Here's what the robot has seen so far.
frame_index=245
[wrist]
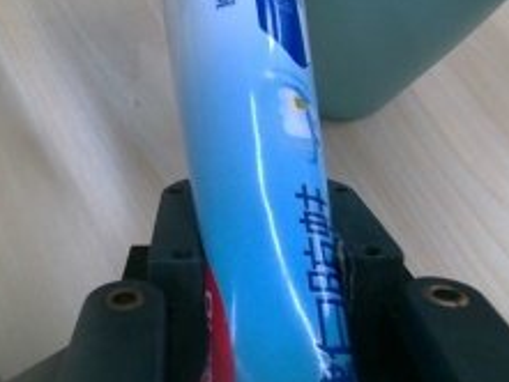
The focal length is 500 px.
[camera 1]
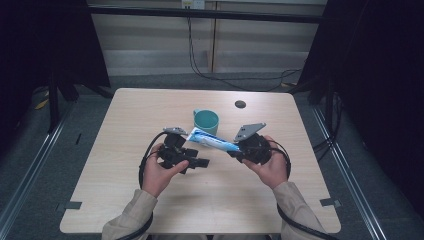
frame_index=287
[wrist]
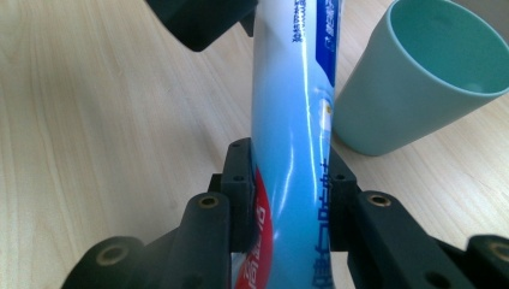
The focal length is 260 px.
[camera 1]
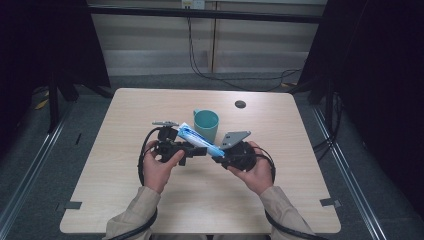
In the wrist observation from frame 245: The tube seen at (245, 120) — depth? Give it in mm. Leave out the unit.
80

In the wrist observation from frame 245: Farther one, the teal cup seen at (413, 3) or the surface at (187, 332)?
teal cup seen at (413, 3)

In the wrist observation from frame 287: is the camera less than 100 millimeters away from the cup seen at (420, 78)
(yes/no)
no

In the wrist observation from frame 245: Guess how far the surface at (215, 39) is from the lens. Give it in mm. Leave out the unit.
83

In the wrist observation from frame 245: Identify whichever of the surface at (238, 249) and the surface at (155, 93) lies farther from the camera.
surface at (155, 93)

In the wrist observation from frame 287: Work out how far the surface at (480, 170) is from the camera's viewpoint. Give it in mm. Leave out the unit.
249

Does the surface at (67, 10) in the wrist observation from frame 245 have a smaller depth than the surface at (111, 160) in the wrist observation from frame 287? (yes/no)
no

